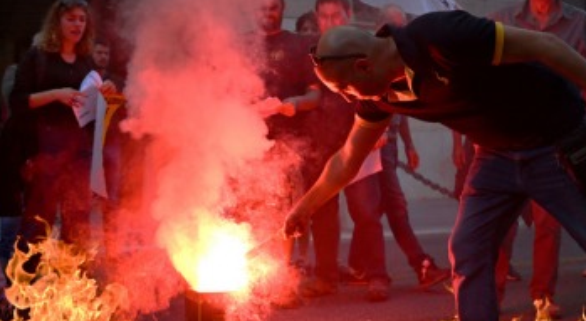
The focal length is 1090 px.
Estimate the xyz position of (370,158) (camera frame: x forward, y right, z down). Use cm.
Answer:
(697, 49, -1)

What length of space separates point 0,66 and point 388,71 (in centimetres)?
1259

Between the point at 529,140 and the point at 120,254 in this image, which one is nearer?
the point at 529,140

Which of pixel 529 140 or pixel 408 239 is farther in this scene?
pixel 408 239

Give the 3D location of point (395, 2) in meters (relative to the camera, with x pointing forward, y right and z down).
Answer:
(7.94, 0.74, -1.14)

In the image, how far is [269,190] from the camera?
19.0 ft

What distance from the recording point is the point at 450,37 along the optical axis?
370cm

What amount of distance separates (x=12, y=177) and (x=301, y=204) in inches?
112

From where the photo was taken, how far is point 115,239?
6.73 metres

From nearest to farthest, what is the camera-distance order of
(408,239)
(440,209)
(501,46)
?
(501,46) < (408,239) < (440,209)

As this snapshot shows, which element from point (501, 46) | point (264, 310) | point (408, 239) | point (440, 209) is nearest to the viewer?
point (501, 46)

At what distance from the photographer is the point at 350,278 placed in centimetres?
760

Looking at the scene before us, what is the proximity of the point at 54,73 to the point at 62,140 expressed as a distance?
0.40 meters

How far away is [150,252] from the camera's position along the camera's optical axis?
5.30 meters

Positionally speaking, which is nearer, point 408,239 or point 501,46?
point 501,46

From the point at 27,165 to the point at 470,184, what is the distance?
10.0 feet

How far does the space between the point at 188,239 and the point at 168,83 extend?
43.1 inches

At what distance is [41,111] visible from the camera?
20.7ft

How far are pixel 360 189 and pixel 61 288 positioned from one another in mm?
2991

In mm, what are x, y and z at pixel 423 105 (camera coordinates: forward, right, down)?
(3882, 458, -195)

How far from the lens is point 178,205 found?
4897mm

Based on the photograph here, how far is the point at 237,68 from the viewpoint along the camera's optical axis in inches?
228

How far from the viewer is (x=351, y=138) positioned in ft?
13.6
